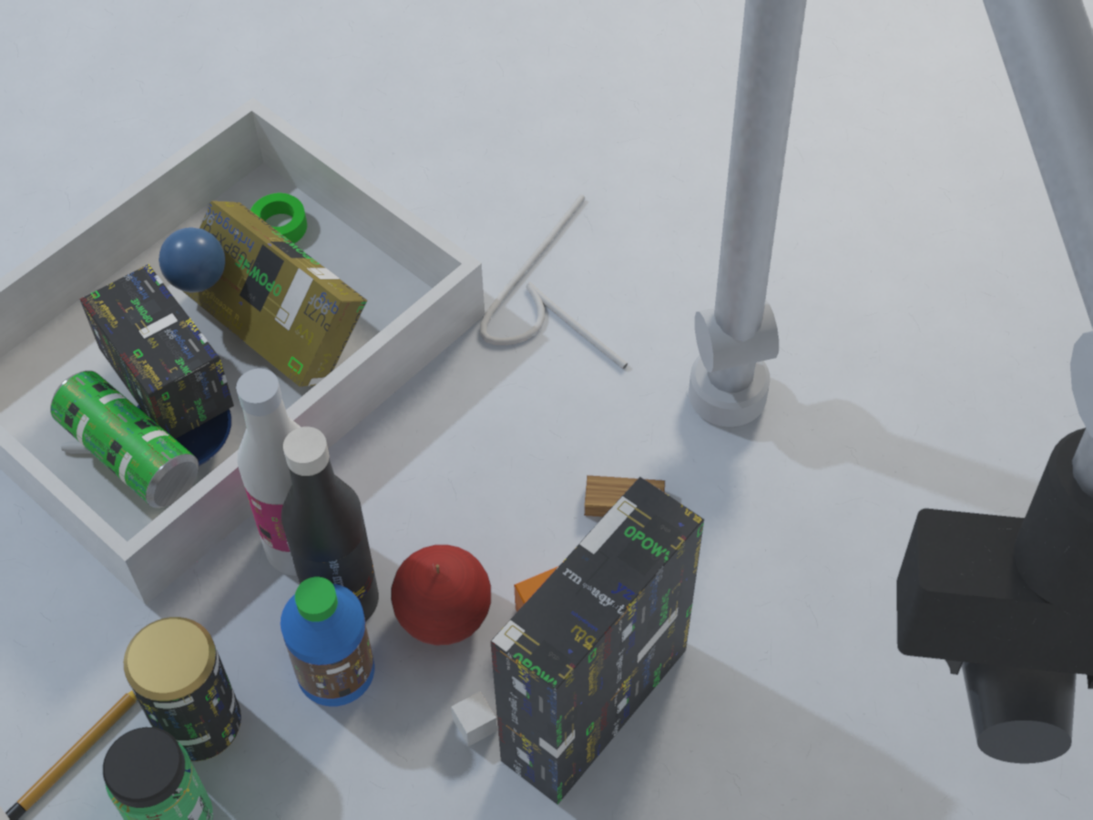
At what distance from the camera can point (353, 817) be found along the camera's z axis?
48.45 inches

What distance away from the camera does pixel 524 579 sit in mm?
1342

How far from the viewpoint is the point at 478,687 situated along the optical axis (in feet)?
4.229

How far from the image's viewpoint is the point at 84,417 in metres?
1.344

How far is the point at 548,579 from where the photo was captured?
1.105 metres

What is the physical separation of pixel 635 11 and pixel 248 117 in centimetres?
43.7

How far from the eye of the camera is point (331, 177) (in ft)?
4.950

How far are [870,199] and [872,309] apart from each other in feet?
0.438

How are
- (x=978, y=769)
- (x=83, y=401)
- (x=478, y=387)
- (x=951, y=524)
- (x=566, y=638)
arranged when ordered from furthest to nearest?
(x=478, y=387)
(x=83, y=401)
(x=978, y=769)
(x=566, y=638)
(x=951, y=524)

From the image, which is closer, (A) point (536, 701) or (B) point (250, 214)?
(A) point (536, 701)

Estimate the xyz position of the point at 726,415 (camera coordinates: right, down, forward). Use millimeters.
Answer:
(155, 5, 1405)

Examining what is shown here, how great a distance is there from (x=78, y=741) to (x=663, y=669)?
1.489 feet

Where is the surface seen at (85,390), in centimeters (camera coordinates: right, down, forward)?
(-38.2, -1.6, 135.4)

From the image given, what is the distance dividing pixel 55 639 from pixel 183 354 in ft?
0.824

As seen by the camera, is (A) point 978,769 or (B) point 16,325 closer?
(A) point 978,769

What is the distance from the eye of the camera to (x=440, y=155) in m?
1.605

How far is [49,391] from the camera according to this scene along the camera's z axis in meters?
1.448
